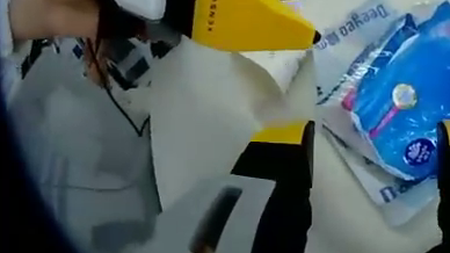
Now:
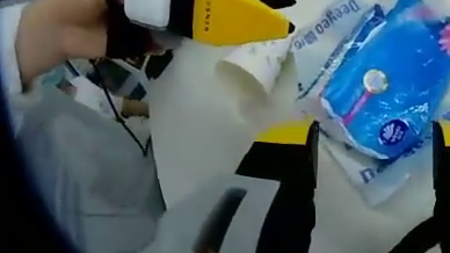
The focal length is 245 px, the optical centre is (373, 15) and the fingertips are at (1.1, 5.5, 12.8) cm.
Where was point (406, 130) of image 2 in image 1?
[432, 150]
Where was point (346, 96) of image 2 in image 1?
[374, 111]
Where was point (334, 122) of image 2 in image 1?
[361, 137]
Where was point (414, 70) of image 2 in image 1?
[444, 88]
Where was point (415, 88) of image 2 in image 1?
[444, 107]
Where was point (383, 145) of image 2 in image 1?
[408, 165]
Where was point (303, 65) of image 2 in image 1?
[323, 67]
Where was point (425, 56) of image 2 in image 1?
out of view
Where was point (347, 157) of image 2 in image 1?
[366, 172]
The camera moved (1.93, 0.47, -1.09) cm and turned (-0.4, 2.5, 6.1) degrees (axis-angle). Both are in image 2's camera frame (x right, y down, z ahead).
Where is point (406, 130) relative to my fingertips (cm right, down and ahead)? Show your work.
Same point in image 1: (432, 150)
Lens distortion: too large to triangulate
Depth by eye: about 15.0 cm
Right of the camera: about 2.2 cm
Down from the camera: about 7.7 cm
From the fingertips = (right, down, depth) - fingertips = (2.2, 7.7, 15.0) - (1.1, 5.5, 12.8) = (1.1, 2.2, 2.2) cm
Between the fingers? no
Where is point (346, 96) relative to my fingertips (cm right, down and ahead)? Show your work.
Same point in image 1: (374, 111)
Lens distortion: too large to triangulate
Depth by eye: about 16.0 cm
Right of the camera: about -1.8 cm
Down from the camera: about 5.5 cm
From the fingertips = (right, down, depth) - fingertips = (-1.8, 5.5, 16.0) - (1.1, 5.5, 12.8) = (-2.9, 0.0, 3.2) cm
Between the fingers? no
